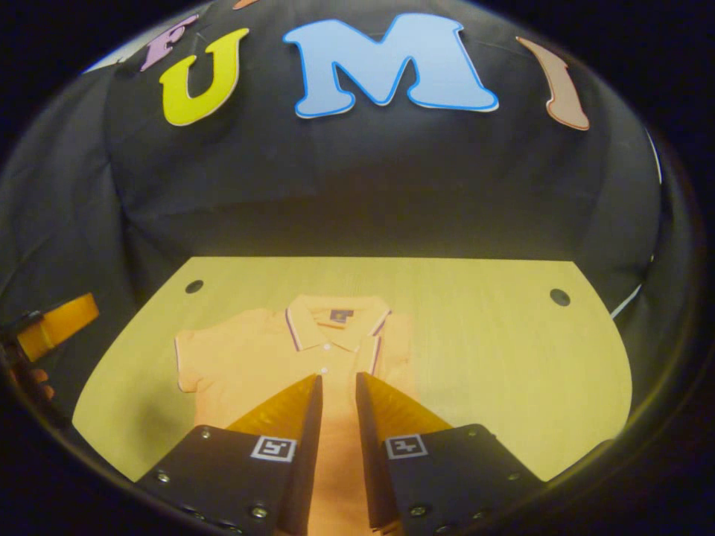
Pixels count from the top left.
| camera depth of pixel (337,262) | 0.53 m |
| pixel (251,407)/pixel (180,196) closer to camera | pixel (251,407) |
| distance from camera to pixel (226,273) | 0.51 m |
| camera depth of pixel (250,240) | 0.54 m |
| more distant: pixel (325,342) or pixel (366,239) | pixel (366,239) |
